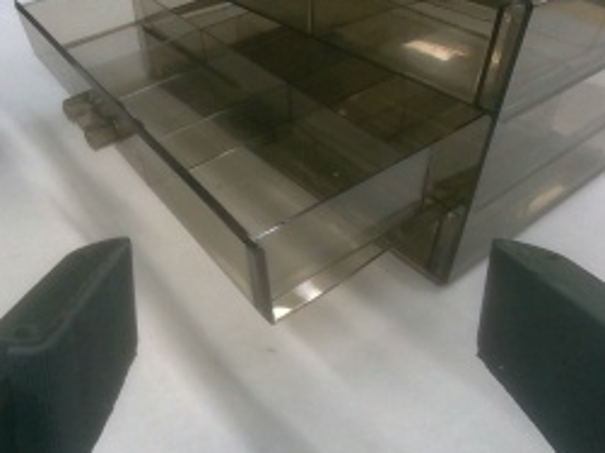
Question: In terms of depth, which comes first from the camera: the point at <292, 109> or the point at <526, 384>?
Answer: the point at <526, 384>

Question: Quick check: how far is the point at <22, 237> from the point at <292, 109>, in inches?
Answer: approximately 5 inches

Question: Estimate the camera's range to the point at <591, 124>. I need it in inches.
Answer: approximately 8 inches

